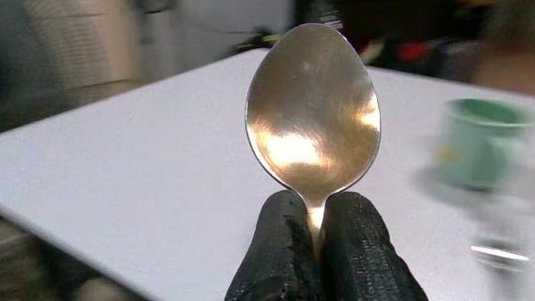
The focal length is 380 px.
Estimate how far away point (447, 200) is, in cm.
38.3
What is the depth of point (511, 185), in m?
0.40
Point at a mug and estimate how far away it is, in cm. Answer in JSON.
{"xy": [481, 144], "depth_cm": 36.0}
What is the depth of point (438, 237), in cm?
33.7
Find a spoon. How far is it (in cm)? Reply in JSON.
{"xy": [313, 112], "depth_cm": 11.9}
